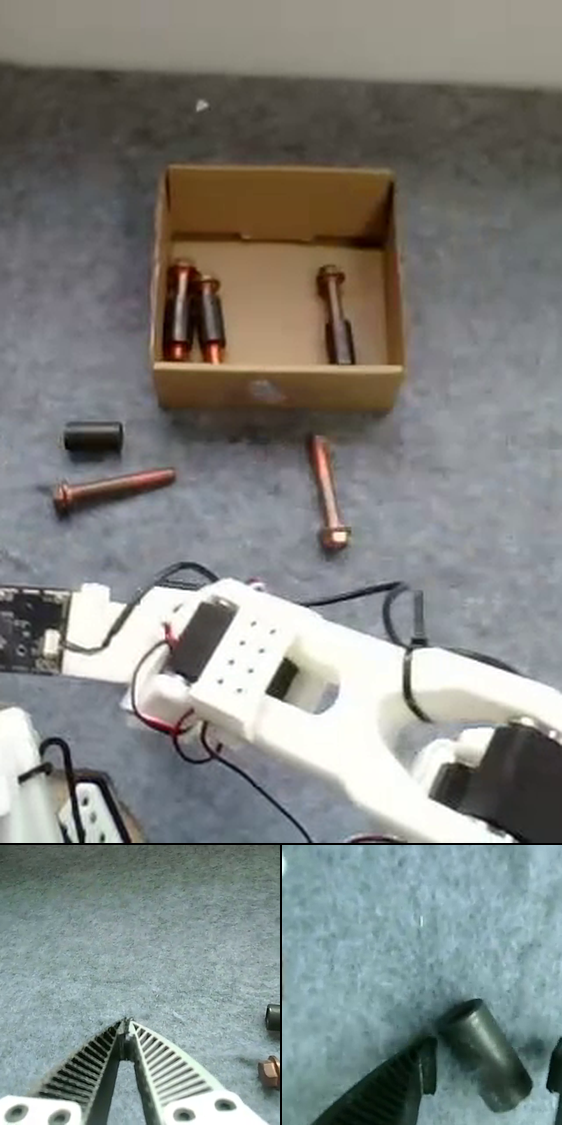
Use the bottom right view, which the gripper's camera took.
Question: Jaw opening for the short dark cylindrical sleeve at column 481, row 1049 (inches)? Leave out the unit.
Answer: 0.7

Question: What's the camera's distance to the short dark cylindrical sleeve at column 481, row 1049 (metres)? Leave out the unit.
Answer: 0.109

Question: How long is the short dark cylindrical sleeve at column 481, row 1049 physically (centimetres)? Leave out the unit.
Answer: 3.7

